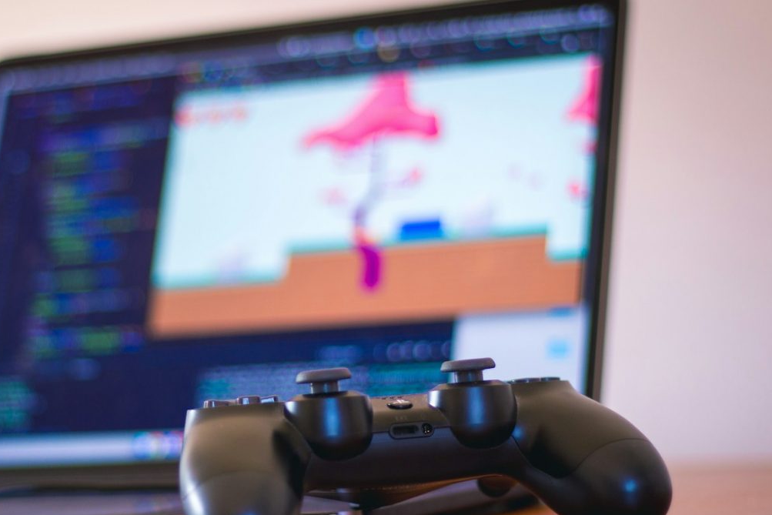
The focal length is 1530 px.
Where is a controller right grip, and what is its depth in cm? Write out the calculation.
Location: (609, 489)
Edge pixels: (532, 491), (672, 486)
Apparent size = sqrt((672 - 532)^2 + (491 - 486)^2) = 140 px
Real size ≈ 4.6 cm
Depth = focal length * real size / apparent size = 1530 * 4.6 / 140 = 50.3 cm
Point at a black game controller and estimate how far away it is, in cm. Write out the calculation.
Location: (412, 459)
Edge pixels: (179, 467), (653, 449)
Apparent size = sqrt((653 - 179)^2 + (467 - 449)^2) = 474 px
Real size ≈ 15.8 cm
Depth = focal length * real size / apparent size = 1530 * 15.8 / 474 = 51.0 cm
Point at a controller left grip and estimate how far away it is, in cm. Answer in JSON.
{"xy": [242, 487], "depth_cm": 47.8}
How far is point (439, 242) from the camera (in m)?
0.768
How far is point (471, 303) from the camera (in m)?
0.750
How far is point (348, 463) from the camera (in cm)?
51.4
